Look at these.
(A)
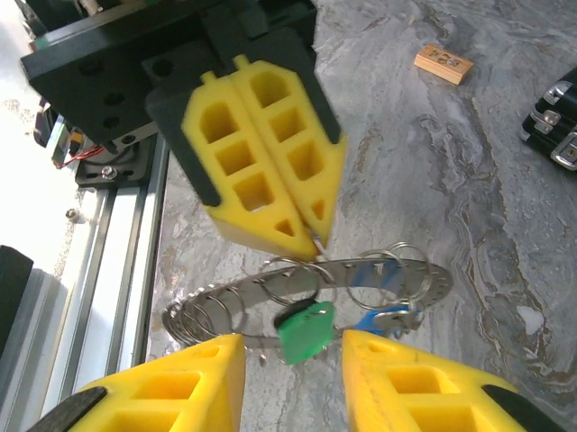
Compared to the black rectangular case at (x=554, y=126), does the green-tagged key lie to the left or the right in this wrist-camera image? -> Left
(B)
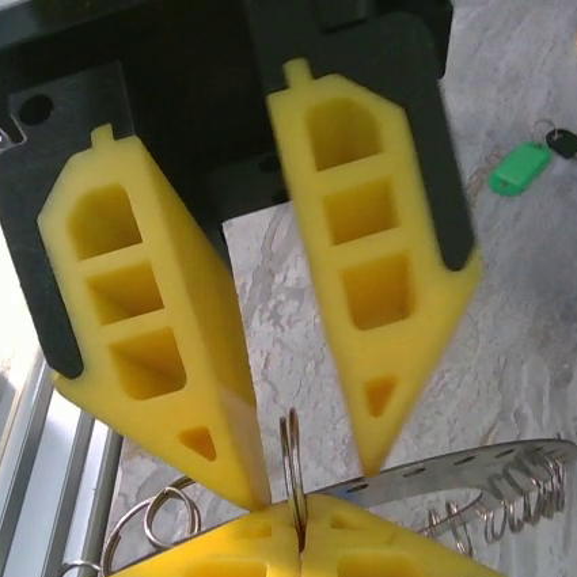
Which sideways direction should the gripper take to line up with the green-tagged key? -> Right
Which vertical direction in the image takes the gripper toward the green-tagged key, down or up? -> Up
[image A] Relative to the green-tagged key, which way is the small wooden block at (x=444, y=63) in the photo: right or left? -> Right
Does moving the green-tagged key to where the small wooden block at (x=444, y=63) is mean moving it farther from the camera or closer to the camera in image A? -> Farther
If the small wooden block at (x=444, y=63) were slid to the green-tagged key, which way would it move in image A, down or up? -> Down
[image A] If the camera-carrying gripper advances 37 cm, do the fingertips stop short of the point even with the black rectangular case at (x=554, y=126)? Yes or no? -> No
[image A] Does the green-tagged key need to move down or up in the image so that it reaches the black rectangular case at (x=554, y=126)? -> Up
